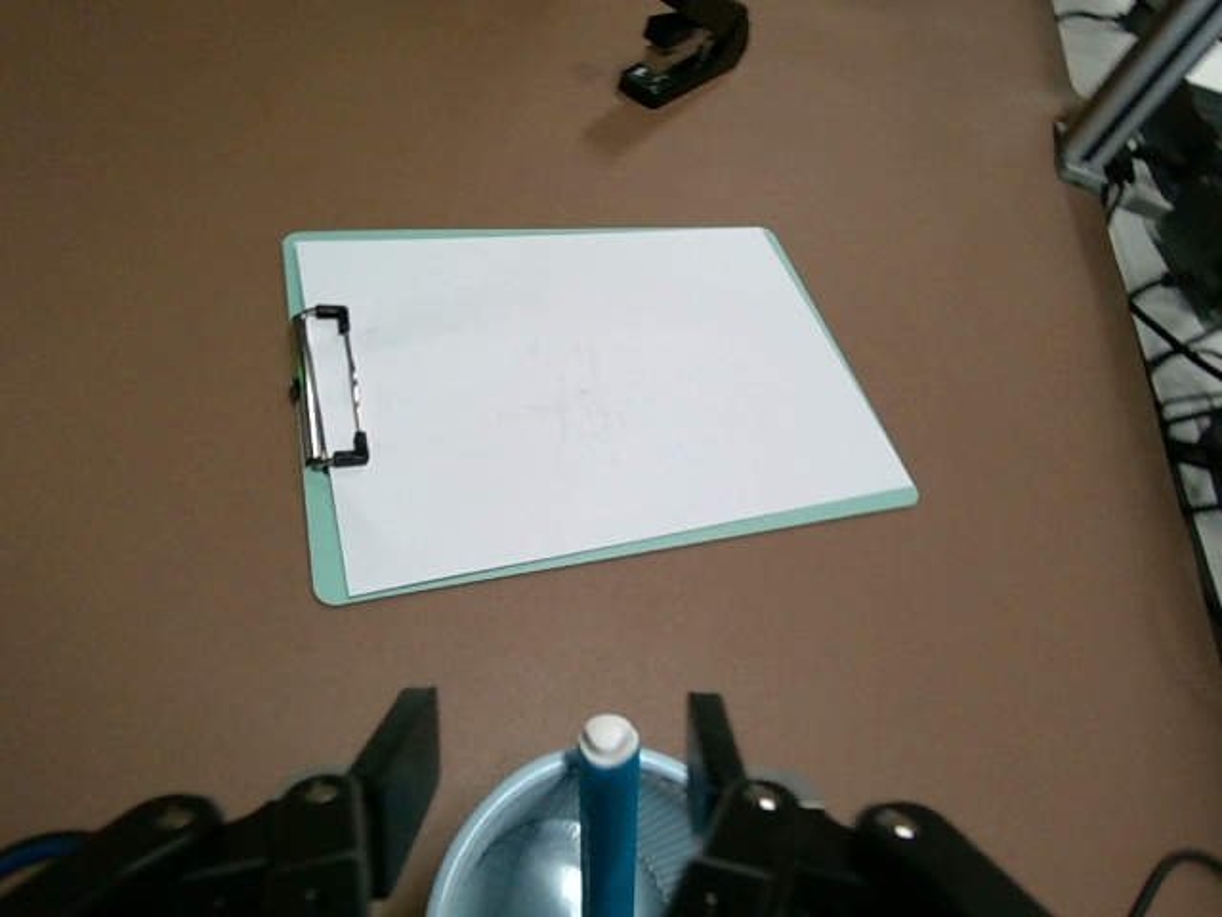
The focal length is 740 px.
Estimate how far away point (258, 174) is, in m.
0.427
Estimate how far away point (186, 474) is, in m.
0.315
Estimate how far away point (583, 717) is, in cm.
29.7
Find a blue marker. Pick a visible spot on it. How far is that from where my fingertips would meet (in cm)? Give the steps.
Where the fingertips would meet: pixel (567, 731), depth ≈ 16.4 cm
Blue marker: pixel (608, 763), depth ≈ 16.7 cm
Ahead = object depth - fingertip depth = 16.7 - 16.4 = 0.3 cm
Right of the fingertips ≈ 0.9 cm
Down from the fingertips ≈ 0.9 cm
Straight-line distance = √(ahead² + right² + down²) = √(0.3² + 0.9² + 0.9²) = 1.3 cm
